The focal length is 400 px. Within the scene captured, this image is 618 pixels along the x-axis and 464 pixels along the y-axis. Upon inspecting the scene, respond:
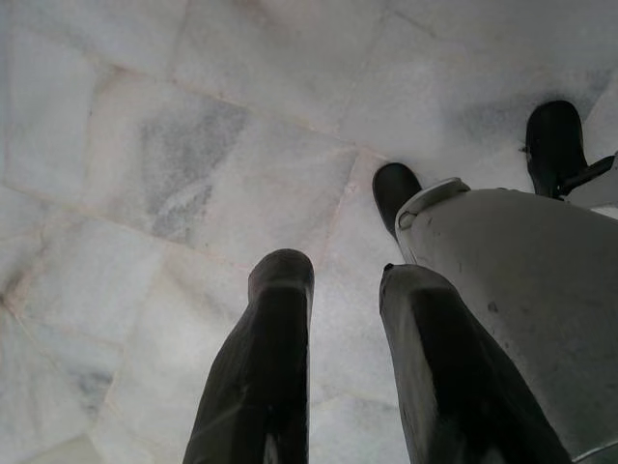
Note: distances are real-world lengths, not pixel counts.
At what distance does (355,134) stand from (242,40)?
222mm

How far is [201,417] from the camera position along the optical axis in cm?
6.4

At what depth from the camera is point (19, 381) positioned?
30.48 inches

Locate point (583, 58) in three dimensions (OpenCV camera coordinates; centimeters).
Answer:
(38.1, -24.3, 53.8)

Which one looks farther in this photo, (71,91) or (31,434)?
(31,434)

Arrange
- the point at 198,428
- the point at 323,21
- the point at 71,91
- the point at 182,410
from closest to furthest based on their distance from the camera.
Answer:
the point at 198,428 → the point at 323,21 → the point at 71,91 → the point at 182,410

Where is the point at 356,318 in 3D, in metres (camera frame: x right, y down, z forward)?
(0.076, 0.146, 0.655)

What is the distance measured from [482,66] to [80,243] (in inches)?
28.37

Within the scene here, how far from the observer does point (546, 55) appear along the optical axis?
1.779ft

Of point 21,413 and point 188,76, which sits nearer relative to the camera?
point 188,76

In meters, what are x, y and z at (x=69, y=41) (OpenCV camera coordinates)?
(-0.388, -0.305, 0.615)

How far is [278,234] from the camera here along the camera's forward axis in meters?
0.642

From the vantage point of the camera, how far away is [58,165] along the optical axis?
663 mm

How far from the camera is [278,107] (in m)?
0.598

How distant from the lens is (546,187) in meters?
0.535

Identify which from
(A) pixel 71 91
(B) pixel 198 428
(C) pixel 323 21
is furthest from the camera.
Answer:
(A) pixel 71 91

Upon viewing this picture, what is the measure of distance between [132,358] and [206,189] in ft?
1.175

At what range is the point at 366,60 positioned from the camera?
0.568 metres

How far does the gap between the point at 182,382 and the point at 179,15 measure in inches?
24.73

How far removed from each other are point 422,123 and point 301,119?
18.2cm

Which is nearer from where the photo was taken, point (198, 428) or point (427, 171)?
point (198, 428)

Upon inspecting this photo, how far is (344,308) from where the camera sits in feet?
2.147

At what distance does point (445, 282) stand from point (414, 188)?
512 millimetres
